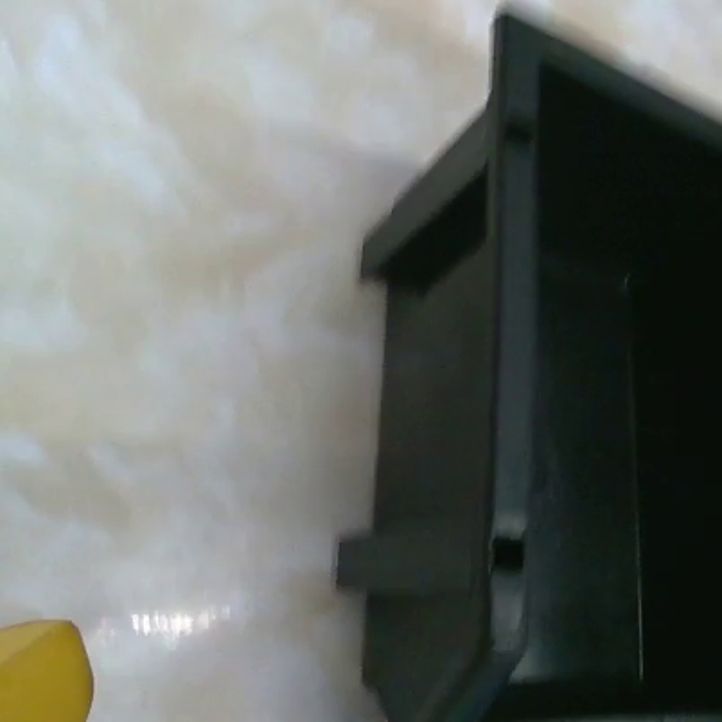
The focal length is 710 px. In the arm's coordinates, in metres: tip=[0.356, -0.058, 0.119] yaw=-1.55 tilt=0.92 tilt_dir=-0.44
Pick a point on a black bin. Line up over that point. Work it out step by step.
Black bin: at (622, 501)
Where the gripper would land: (239, 657)
Gap right in the image ≈ 0.126 m
Gap up in the image ≈ 0.050 m
Image right, in the arm's axes = (cos(yaw), sin(yaw)) = (cos(-1.55), sin(-1.55)) = (0.021, -1.000)
Image up, in the arm's axes = (-sin(yaw), cos(yaw)) = (1.000, 0.021)
Move = gap right * image right + gap up * image up = 0.126 * (0.021, -1.000) + 0.050 * (1.000, 0.021) = (0.053, -0.125) m
Target = tip + move = (0.356, -0.058) + (0.053, -0.125) = (0.409, -0.183) m
Length of the move = sqrt(0.053^2 + (-0.125)^2) = 0.136 m
Lined up to begin with (within 0.02 m)? 0.136 >= 0.02, so no
